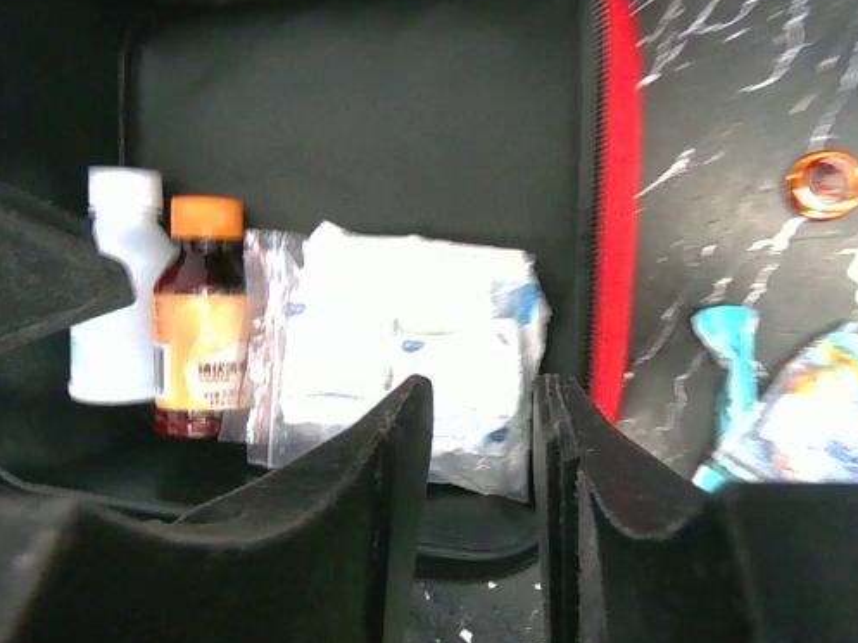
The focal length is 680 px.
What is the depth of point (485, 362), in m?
0.246
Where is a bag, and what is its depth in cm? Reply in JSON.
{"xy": [404, 61], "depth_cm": 28.8}
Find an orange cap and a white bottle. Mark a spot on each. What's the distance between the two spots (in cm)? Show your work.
Orange cap: at (197, 216), depth ~ 27.8 cm
White bottle: at (109, 346), depth ~ 28.6 cm
Difference in the image plane ~ 6.8 cm
Depth difference = 28.6 - 27.8 = 0.8 cm
Distance = sqrt(difference in the image plane**2 + depth difference**2) = sqrt(6.8**2 + 0.8**2) = 6.8 cm
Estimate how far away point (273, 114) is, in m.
0.305
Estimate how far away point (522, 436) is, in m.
0.247
